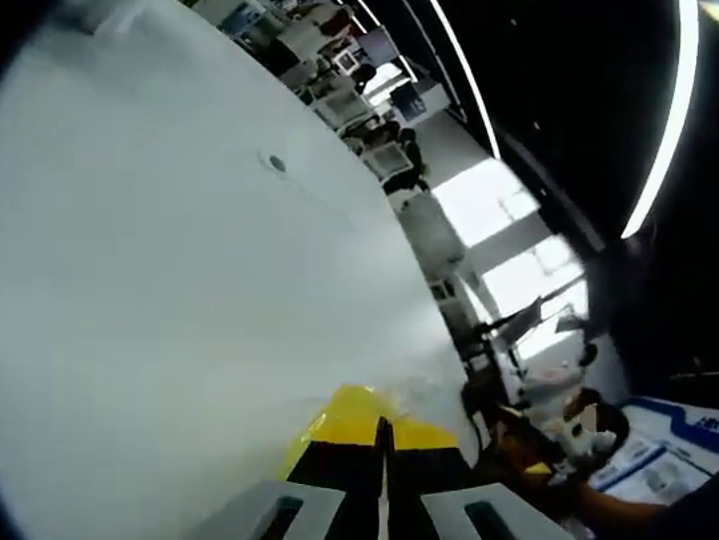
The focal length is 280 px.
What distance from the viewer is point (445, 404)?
524 millimetres

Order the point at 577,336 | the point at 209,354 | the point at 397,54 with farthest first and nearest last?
1. the point at 577,336
2. the point at 397,54
3. the point at 209,354

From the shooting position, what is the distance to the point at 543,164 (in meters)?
3.505

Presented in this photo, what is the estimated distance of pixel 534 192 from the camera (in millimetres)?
4362

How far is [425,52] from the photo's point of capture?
4.760 metres

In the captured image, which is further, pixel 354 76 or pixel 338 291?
pixel 354 76

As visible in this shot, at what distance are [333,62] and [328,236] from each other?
303.9 cm

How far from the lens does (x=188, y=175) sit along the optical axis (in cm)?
25.6

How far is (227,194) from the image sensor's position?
301 millimetres

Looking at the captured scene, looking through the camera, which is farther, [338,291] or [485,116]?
[485,116]

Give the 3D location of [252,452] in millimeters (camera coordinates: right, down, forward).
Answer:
(-83, 132, 166)

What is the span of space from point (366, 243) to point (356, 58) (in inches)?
119.10

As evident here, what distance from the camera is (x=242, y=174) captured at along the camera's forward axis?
0.351m

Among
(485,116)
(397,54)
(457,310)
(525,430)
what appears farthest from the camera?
(485,116)

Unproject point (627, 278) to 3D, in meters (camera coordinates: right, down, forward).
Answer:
(0.982, 0.013, 0.686)

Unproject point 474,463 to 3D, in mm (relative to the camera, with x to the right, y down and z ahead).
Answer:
(248, 431, 483)

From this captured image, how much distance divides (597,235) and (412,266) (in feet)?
11.983

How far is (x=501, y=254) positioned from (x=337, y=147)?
432.4 cm

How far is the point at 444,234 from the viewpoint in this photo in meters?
1.585

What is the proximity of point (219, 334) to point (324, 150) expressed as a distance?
67.0 cm

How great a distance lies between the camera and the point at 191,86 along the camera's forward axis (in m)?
0.320

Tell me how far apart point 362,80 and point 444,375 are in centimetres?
268.3

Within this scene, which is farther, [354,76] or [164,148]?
[354,76]
